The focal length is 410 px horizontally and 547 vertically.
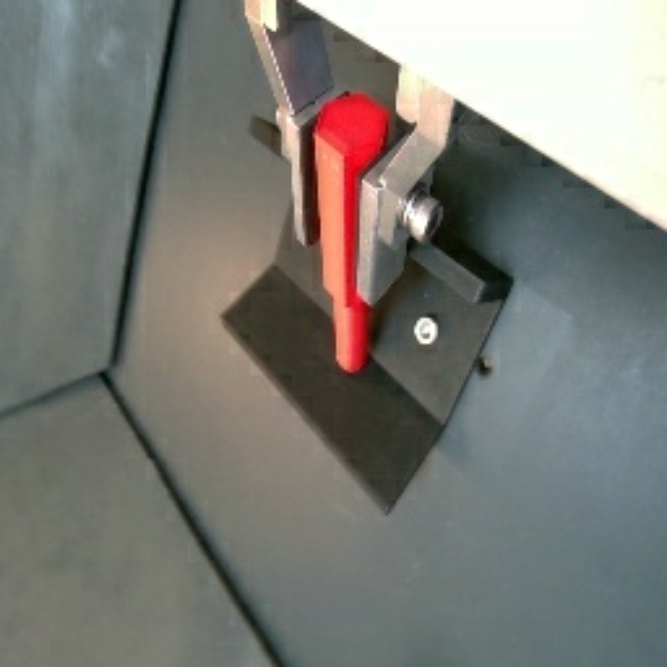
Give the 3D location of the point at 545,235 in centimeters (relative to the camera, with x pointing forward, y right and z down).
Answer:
(16.3, 8.9, -2.9)

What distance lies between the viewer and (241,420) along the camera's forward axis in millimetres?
278

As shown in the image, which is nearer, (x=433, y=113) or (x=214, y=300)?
(x=433, y=113)

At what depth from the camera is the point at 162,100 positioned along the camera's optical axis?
0.304 meters

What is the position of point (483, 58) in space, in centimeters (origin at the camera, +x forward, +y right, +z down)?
(6.5, 2.5, -3.3)

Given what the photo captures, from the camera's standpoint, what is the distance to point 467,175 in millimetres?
180

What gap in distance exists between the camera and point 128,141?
306 mm

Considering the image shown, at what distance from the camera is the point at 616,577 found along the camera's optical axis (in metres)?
0.157

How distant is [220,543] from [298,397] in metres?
0.155

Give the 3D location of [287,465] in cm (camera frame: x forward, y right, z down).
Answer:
(25.5, -2.4, 6.2)

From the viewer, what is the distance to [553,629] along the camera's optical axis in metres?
0.172

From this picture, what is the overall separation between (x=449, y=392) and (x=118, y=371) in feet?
1.020

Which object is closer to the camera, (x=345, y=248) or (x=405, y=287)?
(x=345, y=248)

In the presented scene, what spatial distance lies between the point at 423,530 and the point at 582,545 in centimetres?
6.9

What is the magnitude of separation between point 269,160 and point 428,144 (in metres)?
0.159

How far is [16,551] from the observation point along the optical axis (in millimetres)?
322

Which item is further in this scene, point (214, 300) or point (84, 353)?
point (84, 353)

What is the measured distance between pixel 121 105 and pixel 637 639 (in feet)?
1.223

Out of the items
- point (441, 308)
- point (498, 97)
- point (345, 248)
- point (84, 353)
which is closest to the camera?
point (498, 97)

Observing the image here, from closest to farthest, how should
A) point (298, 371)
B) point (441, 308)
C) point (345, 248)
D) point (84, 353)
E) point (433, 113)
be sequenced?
point (433, 113) < point (345, 248) < point (441, 308) < point (298, 371) < point (84, 353)

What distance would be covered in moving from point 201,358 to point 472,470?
19.7cm

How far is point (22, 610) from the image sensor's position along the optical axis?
0.991ft

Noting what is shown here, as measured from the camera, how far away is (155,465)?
339mm
